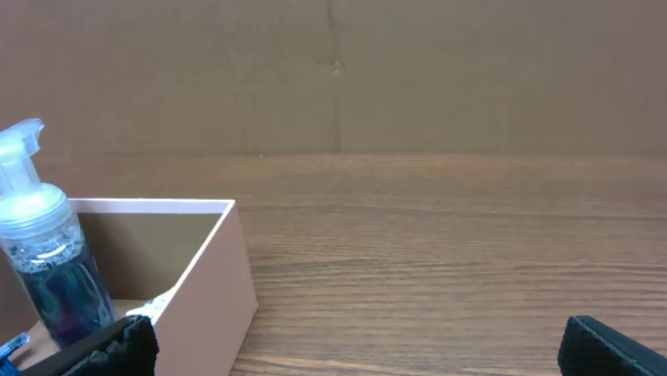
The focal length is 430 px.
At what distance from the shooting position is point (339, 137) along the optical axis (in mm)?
623

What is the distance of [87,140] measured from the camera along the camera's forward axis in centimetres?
69.8

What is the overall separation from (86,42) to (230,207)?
1.548 feet

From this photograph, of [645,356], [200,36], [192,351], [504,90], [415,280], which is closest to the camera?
[645,356]

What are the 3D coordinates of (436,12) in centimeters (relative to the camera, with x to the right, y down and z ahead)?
(12.9, -21.8, 52.2)

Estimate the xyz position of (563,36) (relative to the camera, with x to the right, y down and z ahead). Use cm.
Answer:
(28.5, -18.7, 50.9)

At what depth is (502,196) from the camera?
49.1 cm

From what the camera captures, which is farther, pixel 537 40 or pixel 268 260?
pixel 537 40

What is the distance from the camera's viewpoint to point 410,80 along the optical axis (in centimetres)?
56.7

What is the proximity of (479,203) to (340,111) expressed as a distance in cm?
23.5

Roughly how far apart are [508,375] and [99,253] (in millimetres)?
329

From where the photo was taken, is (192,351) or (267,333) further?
(267,333)

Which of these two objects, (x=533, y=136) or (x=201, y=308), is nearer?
(x=201, y=308)

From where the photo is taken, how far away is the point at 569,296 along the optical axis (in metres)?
0.34

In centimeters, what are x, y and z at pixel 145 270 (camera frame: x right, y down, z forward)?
(-15.6, 6.8, 36.1)

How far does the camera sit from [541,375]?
0.28 meters

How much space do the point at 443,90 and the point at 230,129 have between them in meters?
0.32

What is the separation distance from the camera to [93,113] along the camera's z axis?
2.202 feet

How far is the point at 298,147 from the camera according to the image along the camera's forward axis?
0.64 m

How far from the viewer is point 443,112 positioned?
579 mm

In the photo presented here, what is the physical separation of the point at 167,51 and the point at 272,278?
38.7 centimetres

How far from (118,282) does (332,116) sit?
351 mm

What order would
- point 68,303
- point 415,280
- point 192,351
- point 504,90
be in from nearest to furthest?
point 192,351 < point 68,303 < point 415,280 < point 504,90
